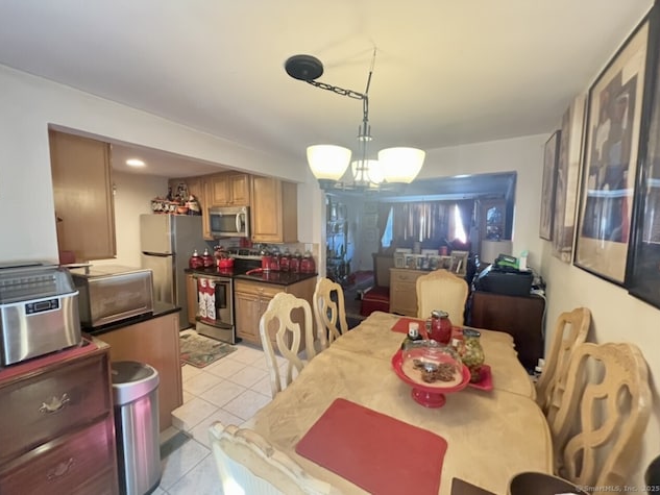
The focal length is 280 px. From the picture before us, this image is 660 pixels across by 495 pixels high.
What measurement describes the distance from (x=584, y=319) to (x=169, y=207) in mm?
4503

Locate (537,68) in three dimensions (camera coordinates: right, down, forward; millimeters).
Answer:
(1026, -886, 1389)

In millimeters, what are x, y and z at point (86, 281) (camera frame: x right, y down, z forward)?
(-1432, 202, 1644)

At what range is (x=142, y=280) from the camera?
189 centimetres

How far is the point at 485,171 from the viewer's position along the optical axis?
2.73m

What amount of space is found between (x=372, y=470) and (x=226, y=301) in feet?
9.67

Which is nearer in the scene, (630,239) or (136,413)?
(630,239)

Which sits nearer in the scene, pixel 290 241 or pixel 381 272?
pixel 290 241

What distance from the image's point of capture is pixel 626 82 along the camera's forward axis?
3.52 ft

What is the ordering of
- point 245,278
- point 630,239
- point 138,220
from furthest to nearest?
point 138,220 → point 245,278 → point 630,239

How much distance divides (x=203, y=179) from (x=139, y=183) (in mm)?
910

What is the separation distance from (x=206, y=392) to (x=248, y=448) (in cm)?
239

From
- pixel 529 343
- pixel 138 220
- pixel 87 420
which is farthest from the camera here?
pixel 138 220

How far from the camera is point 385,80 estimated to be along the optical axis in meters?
1.50

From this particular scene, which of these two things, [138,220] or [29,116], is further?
[138,220]

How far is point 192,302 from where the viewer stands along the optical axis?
3.81 m

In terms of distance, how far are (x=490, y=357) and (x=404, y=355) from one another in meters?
0.56

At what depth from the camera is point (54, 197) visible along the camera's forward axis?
1618 millimetres

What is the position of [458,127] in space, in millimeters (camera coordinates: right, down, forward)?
(1031, -964, 2258)

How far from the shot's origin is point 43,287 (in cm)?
129

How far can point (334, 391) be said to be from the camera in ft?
4.23

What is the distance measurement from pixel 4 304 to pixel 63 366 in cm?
34

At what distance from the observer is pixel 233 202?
12.4 ft
